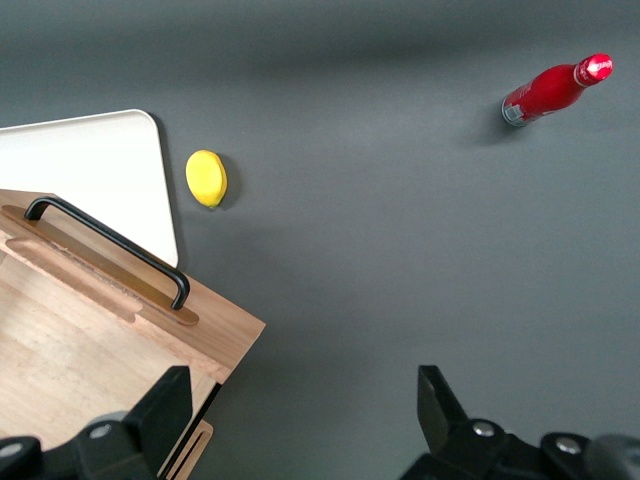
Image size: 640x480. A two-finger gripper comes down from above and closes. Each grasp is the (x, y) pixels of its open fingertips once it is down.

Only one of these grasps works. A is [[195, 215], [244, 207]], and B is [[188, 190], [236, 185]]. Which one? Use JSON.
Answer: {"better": "B", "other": "slips"}

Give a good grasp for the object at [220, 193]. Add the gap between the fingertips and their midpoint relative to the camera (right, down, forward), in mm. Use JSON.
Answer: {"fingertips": [[185, 187], [238, 172]], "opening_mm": 87, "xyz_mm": [-175, -94, 599]}

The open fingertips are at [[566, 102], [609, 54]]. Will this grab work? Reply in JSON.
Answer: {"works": true}

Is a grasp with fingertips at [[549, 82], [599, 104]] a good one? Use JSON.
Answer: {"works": false, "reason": "slips"}

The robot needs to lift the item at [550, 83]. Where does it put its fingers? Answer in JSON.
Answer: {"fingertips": [[561, 56], [612, 76]]}

